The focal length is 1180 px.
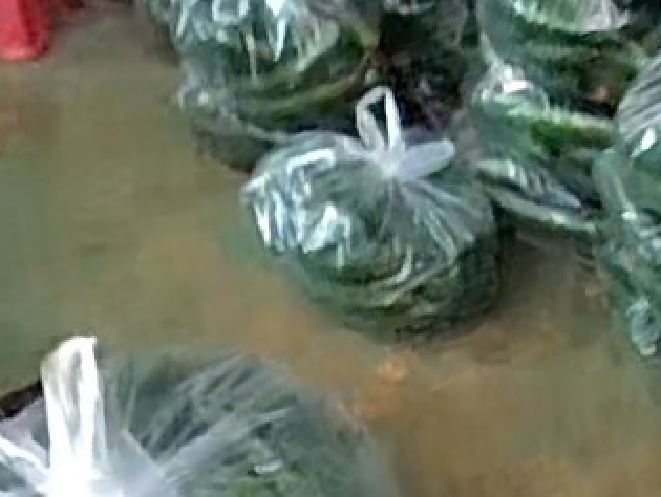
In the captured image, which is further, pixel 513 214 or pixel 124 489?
pixel 513 214

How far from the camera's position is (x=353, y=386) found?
141.5 centimetres

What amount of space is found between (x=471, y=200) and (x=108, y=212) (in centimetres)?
45.3

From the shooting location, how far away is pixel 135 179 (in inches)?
62.62

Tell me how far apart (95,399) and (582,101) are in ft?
2.82

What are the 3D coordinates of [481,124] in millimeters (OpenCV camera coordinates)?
(192, -157, 1498)

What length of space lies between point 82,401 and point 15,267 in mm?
806

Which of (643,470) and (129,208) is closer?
(643,470)

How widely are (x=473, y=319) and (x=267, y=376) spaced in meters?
0.74

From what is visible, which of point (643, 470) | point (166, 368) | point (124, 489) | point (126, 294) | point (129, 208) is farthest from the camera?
point (129, 208)

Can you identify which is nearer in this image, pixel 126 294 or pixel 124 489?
pixel 124 489

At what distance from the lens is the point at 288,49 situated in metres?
1.52

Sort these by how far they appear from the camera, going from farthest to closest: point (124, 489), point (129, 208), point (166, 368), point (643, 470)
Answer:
1. point (129, 208)
2. point (643, 470)
3. point (166, 368)
4. point (124, 489)

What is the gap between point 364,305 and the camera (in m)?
1.36

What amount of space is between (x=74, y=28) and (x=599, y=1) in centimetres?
106.5

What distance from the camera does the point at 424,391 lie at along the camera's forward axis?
138.8cm

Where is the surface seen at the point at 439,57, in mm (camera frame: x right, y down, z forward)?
(156, -273, 1690)

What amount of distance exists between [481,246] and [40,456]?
32.72 inches

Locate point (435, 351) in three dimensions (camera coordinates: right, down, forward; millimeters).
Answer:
(123, 121, 1384)

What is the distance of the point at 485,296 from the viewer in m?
1.39

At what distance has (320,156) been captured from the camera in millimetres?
1444

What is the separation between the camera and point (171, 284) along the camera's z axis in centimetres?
141.5

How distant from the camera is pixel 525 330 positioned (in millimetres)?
1386
